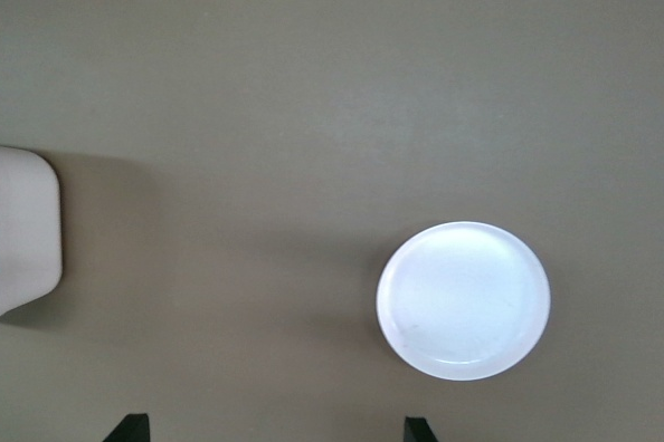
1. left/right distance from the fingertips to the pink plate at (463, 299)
0.190 metres right
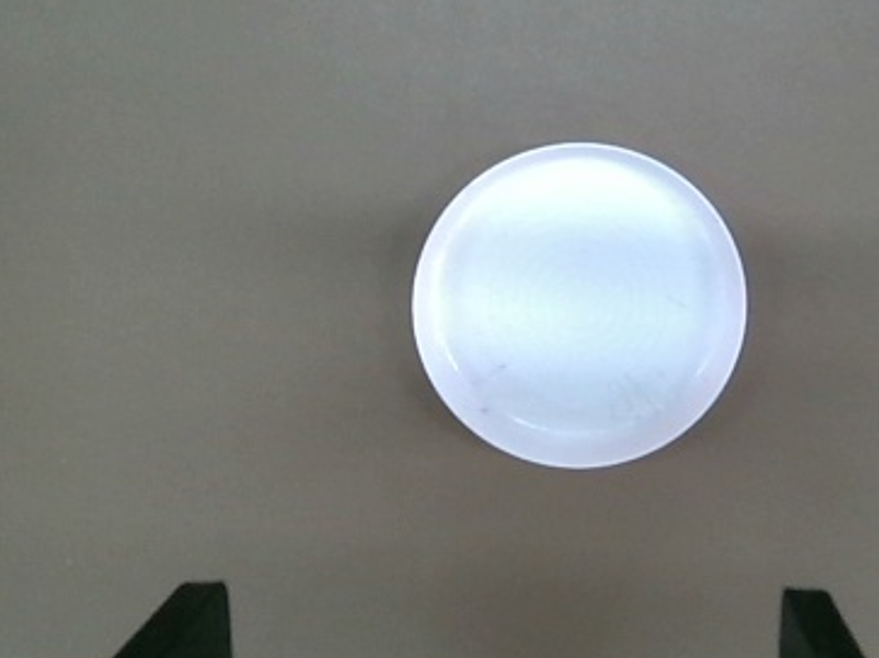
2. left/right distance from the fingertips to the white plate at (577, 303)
0.016 metres right
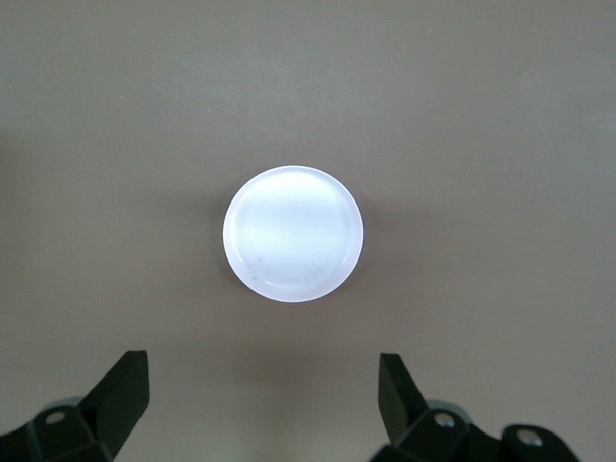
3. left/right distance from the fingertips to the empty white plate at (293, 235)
0.016 metres right
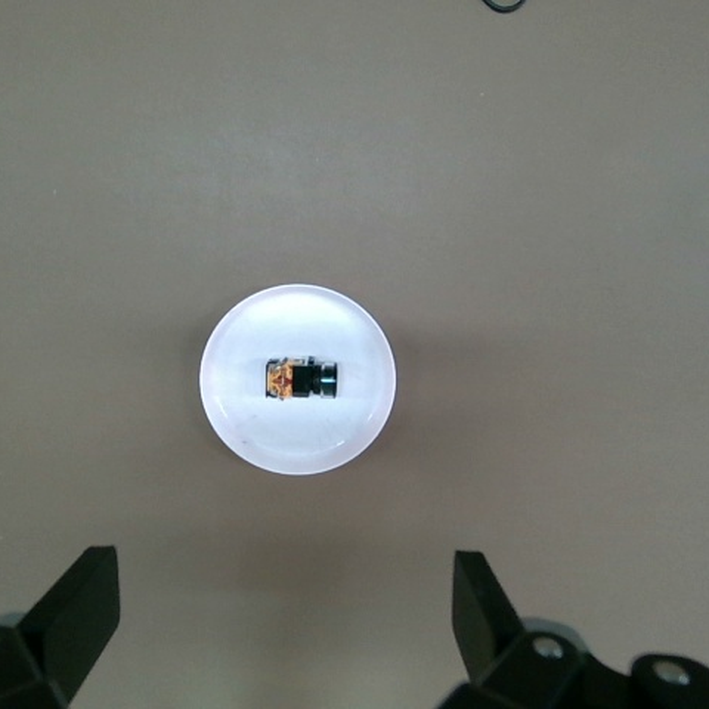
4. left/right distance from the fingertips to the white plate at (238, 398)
0.072 metres left
